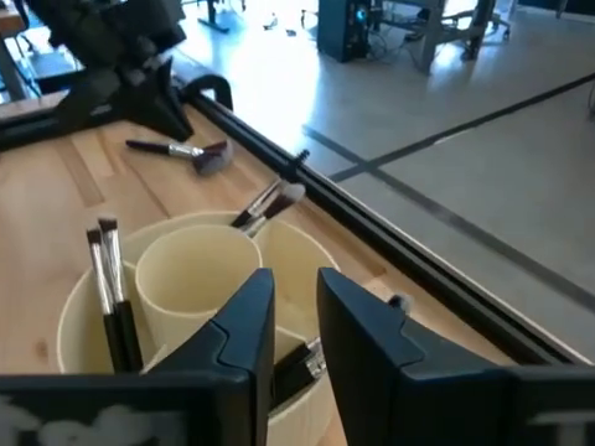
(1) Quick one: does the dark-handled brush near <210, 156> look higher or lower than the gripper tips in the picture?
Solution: higher
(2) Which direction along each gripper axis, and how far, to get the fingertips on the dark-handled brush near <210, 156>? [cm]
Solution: left by 7.7, down by 4.5, forward by 38.6
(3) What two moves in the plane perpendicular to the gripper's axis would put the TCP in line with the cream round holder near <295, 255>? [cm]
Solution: right by 0.8, down by 5.4
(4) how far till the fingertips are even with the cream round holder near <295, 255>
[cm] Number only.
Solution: 13.1
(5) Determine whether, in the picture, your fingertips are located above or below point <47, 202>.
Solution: below
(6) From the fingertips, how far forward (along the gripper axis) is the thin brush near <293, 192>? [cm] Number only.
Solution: 14.3
